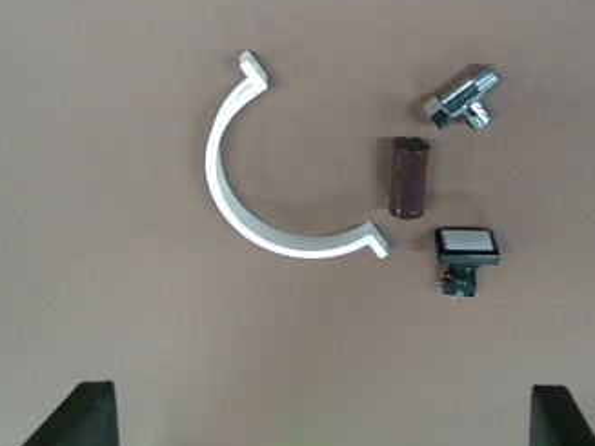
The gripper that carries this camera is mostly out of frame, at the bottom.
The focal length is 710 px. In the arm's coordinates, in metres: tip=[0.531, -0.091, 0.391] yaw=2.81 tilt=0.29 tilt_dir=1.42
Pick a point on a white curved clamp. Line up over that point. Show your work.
White curved clamp: pixel (364, 237)
Where the gripper would land: (323, 50)
Error right in the image ~ 0.027 m
Error up in the image ~ -0.152 m
Image right, in the arm's axes = (cos(yaw), sin(yaw)) = (cos(2.81), sin(2.81)) = (-0.946, 0.326)
Image up, in the arm's axes = (-sin(yaw), cos(yaw)) = (-0.326, -0.946)
Move = error right * image right + error up * image up = 0.027 * (-0.946, 0.326) + (-0.152) * (-0.326, -0.946) = (0.024, 0.153) m
Goal = tip + move = (0.531, -0.091) + (0.024, 0.153) = (0.555, 0.062) m
Distance to move = sqrt(0.024**2 + 0.153**2) = 0.155 m
Already lined up (within 0.02 m)? 0.155 >= 0.02, so no
